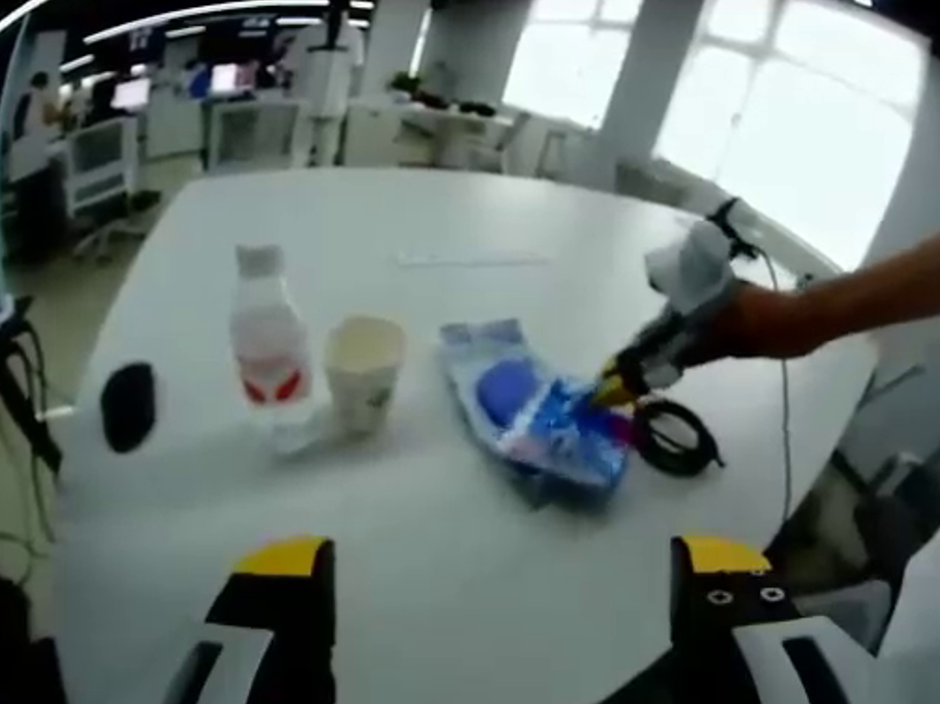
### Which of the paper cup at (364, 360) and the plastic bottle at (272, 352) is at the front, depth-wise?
the plastic bottle

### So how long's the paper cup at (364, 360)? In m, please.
roughly 0.098 metres

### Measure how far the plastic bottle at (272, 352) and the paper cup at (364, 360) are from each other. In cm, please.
roughly 8.6 centimetres

